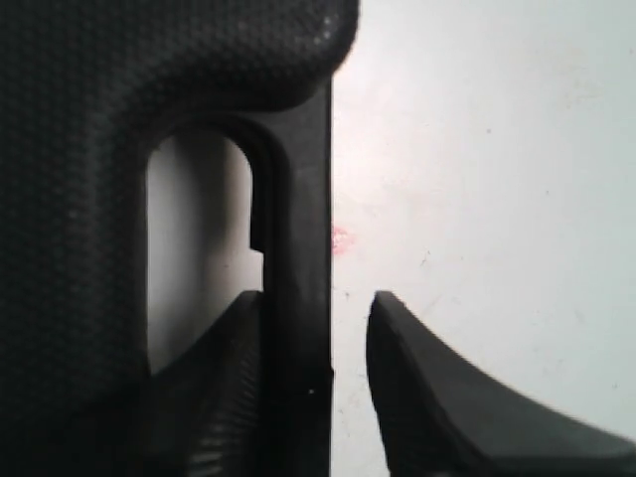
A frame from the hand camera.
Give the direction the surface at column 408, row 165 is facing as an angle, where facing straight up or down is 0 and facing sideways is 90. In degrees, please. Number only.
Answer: 0
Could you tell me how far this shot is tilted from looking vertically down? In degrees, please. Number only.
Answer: 24
